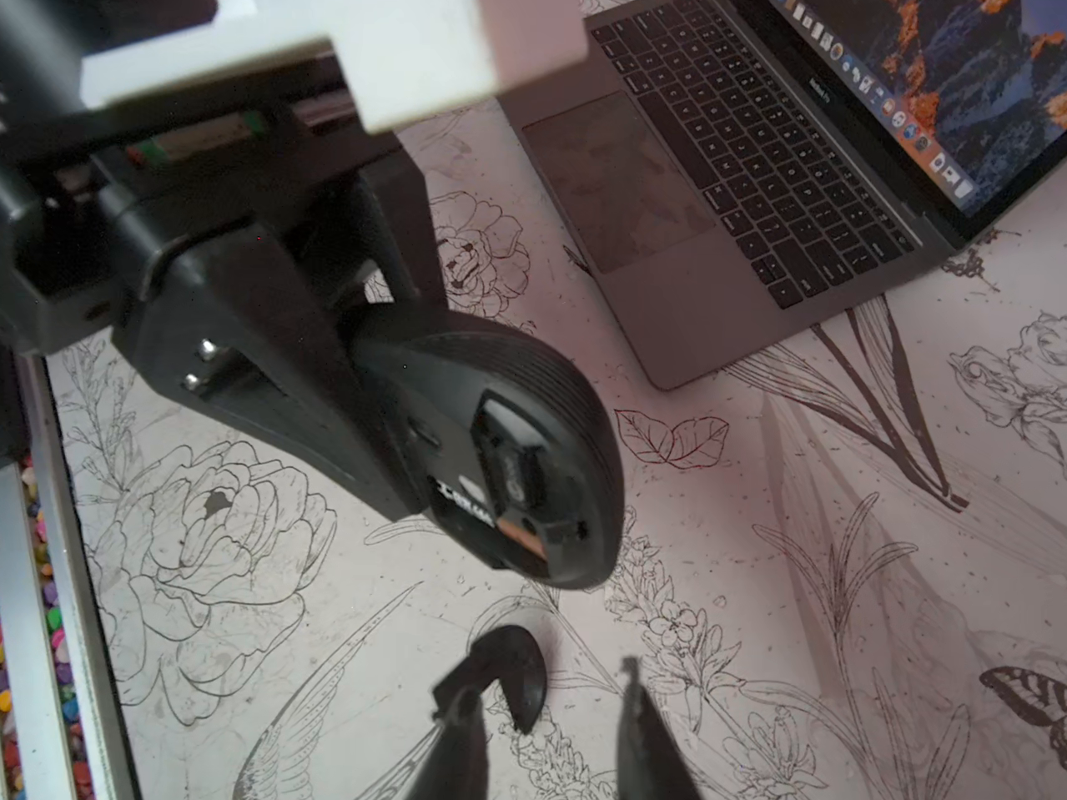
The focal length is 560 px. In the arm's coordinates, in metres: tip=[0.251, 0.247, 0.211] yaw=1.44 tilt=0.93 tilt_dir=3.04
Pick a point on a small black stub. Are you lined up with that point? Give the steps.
Small black stub: at (523, 681)
Where the gripper would land, going straight down: (567, 710)
Gap right in the image ≈ -0.022 m
Gap up in the image ≈ 0.011 m
Image right, in the arm's axes = (cos(yaw), sin(yaw)) = (cos(1.44), sin(1.44)) = (0.130, 0.991)
Image up, in the arm's axes = (-sin(yaw), cos(yaw)) = (-0.991, 0.130)
Move = gap right × image right + gap up × image up = -0.022 × (0.130, 0.991) + 0.011 × (-0.991, 0.130) = (-0.014, -0.020) m
New position = tip + move = (0.251, 0.247) + (-0.014, -0.020) = (0.237, 0.227) m
Distance to move = √((-0.014)² + (-0.020)²) = 0.024 m
Lined up (within 0.02 m)? 0.024 ≥ 0.02, so no
